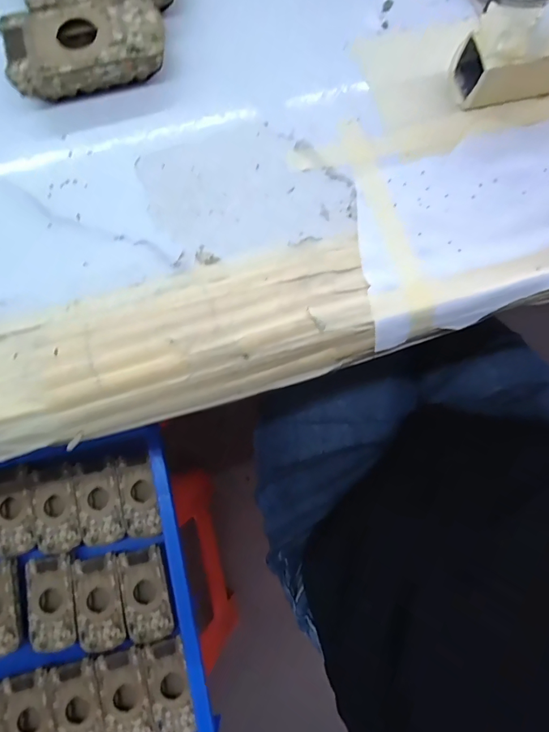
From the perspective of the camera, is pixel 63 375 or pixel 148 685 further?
pixel 148 685

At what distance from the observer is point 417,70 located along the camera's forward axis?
0.275m

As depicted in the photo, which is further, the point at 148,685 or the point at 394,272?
the point at 148,685

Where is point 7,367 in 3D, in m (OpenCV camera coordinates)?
(-0.152, 0.001, 0.235)

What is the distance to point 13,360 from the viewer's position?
23.5 cm

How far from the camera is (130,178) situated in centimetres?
26.0

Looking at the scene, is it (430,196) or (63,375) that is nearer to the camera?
(63,375)

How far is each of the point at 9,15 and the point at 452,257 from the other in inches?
12.28

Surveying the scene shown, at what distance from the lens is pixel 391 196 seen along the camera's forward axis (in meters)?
0.257

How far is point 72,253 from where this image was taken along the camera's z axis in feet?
0.823

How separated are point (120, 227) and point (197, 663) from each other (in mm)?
415

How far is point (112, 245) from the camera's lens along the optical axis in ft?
0.824

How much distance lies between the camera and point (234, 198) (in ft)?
0.840

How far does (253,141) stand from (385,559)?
30.7 centimetres

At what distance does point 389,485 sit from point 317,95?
30.5 cm

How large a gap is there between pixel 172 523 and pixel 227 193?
1.130 feet

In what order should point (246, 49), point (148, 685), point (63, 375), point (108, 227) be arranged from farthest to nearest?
1. point (148, 685)
2. point (246, 49)
3. point (108, 227)
4. point (63, 375)

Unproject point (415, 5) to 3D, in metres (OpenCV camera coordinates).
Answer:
(0.100, -0.255, 0.283)

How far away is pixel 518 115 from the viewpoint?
266 mm

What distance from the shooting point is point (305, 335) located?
0.236 meters

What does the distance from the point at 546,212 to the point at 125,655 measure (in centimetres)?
56.8

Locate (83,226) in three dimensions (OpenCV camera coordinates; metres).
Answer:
(-0.118, -0.087, 0.254)

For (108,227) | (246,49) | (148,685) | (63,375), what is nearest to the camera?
(63,375)
